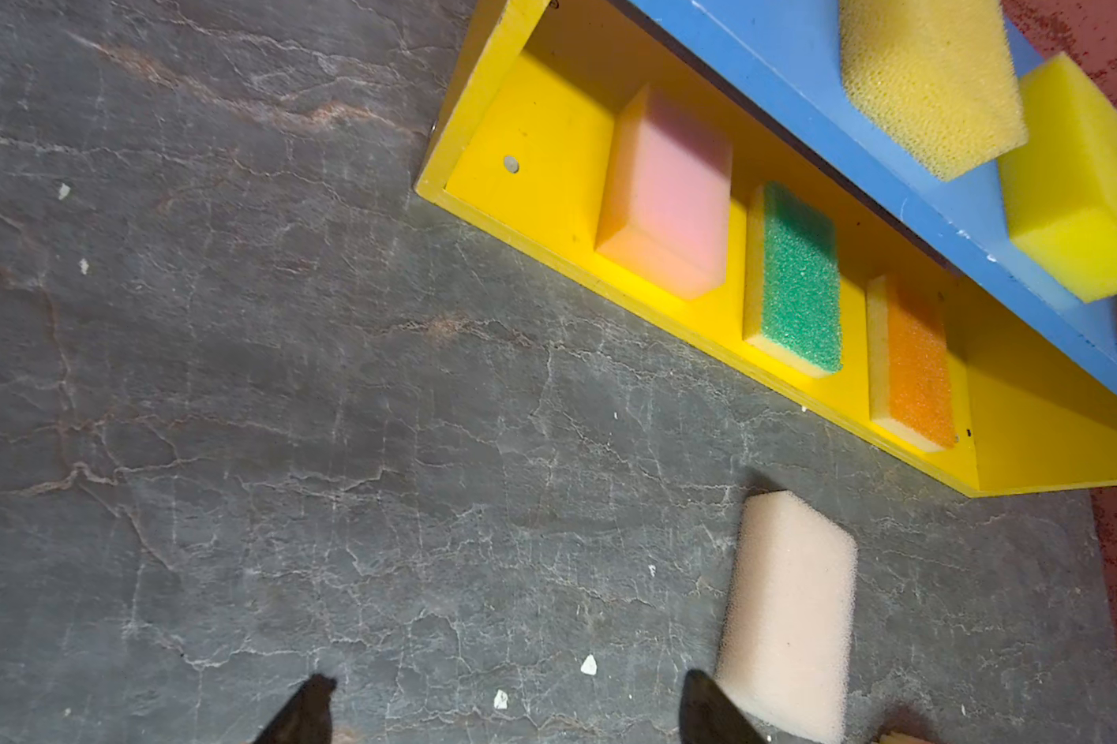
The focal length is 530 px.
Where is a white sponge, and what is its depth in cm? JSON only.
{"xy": [782, 661], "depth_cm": 27.9}
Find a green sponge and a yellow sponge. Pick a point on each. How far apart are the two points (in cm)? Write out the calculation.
Green sponge: pixel (792, 326), depth ~ 34.1 cm
Yellow sponge: pixel (1082, 220), depth ~ 22.3 cm
Difference in the image plane ~ 6.4 cm
Depth difference = 34.1 - 22.3 = 11.8 cm
Distance = sqrt(difference in the image plane**2 + depth difference**2) = sqrt(6.4**2 + 11.8**2) = 13.4 cm
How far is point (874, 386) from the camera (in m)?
0.40
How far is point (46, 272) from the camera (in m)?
0.20
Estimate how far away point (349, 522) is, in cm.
22.2
